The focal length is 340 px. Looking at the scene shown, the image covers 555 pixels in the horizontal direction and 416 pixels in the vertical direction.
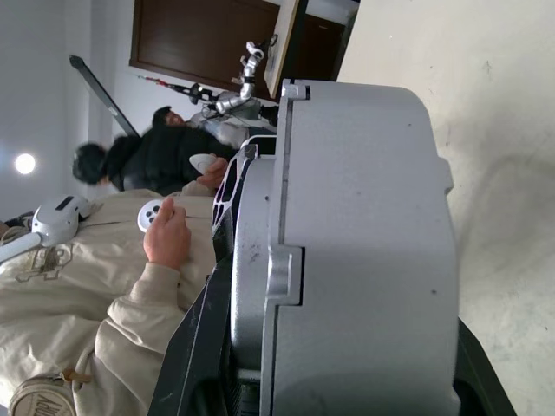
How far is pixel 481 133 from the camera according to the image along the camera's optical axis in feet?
0.767

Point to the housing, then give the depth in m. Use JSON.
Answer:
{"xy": [364, 251], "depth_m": 0.058}

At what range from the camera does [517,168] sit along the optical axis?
0.663 feet

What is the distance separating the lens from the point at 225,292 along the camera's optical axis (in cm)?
7.5

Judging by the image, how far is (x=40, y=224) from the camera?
2.072 ft

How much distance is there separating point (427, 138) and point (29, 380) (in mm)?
569

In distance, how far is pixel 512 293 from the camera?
195 mm

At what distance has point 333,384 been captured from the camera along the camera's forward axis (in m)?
0.057

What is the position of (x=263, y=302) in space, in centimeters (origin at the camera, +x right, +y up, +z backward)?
(-0.2, -1.8, -6.6)

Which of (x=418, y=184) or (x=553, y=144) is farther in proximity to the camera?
(x=553, y=144)

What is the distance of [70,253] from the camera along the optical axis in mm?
618

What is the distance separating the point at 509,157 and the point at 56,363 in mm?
563

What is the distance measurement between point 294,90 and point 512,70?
0.214 m

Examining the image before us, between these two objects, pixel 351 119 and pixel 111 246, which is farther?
pixel 111 246

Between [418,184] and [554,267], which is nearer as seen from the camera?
[418,184]

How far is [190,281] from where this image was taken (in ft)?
1.721

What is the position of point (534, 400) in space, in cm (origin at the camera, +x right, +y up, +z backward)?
(13.6, -10.0, -17.6)

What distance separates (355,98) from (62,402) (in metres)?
0.533
